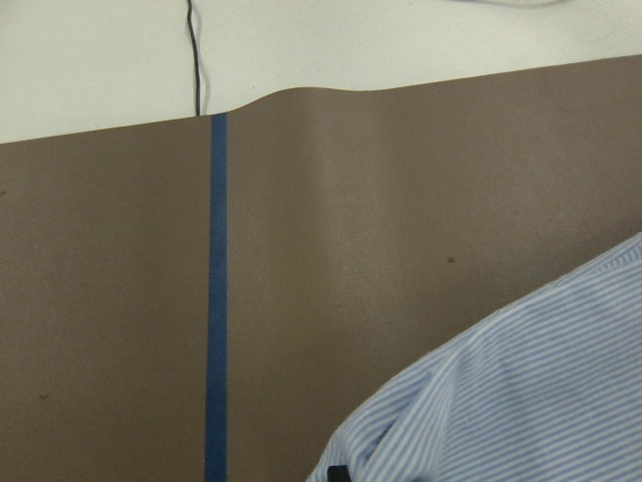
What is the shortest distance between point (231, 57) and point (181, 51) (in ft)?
0.171

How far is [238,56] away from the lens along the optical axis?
0.454 meters

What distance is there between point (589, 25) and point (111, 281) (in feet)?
1.496

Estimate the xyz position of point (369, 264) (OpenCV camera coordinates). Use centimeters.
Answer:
(2.4, 1.1, 23.7)

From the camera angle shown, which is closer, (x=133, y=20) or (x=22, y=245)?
(x=22, y=245)

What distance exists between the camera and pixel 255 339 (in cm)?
22.6

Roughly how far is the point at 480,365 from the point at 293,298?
92 millimetres

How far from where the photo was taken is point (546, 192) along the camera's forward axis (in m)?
0.245

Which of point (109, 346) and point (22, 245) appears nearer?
point (109, 346)

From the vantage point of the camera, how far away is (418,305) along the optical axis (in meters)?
0.225

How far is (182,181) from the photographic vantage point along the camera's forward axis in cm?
27.0

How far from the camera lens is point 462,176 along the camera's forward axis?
0.254 meters

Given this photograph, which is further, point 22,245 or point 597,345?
point 22,245

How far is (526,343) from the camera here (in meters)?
0.198

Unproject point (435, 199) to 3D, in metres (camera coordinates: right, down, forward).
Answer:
(0.061, -0.024, 0.249)

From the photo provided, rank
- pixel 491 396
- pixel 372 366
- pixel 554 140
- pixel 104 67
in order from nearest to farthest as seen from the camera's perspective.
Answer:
pixel 491 396 < pixel 372 366 < pixel 554 140 < pixel 104 67

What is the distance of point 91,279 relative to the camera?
0.815ft

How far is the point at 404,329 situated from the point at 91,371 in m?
0.153

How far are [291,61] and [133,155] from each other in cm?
22.0

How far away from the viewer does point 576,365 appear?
196 mm

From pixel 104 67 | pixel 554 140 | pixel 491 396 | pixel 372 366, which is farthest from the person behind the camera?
pixel 104 67

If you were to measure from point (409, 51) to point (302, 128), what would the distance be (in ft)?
0.700

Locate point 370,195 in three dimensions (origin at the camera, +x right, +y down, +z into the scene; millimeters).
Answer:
(27, -26, 254)
